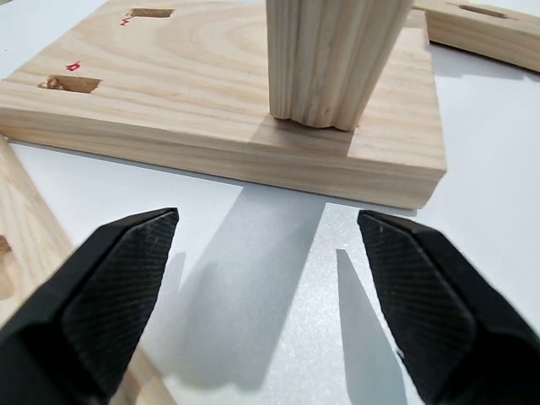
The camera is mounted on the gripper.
The board located at (x=212, y=92) lies at roughly 13 cm from the camera.
Of point (x=367, y=175) and point (x=22, y=139), the one nearer the lens is point (x=367, y=175).
The distance of the board located at (x=212, y=92) from point (x=100, y=85) is about 6 cm.
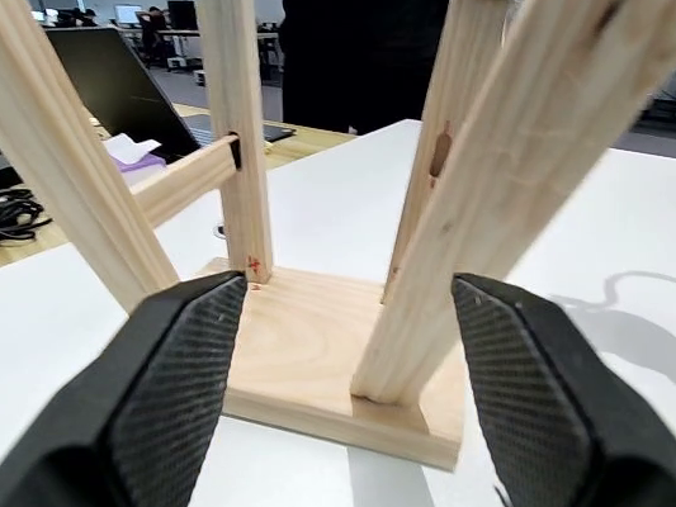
Point (x=476, y=312) lies at roughly 8 cm from the camera.
Of point (x=169, y=198) and point (x=519, y=333), the one nearer the lens is point (x=519, y=333).
The distance of point (x=17, y=243) from point (x=476, y=389) is about 58 cm.
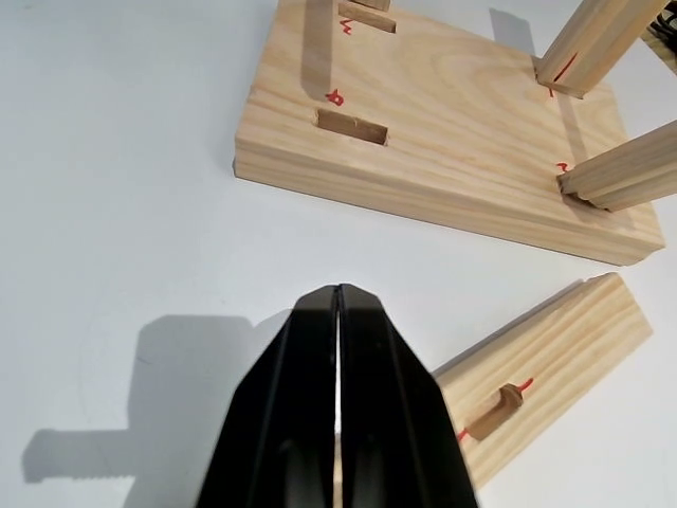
Point (x=139, y=451) lies at roughly 11 cm from the camera.
The distance of the small notch located at (x=497, y=406) from point (x=70, y=155) is about 22 cm.
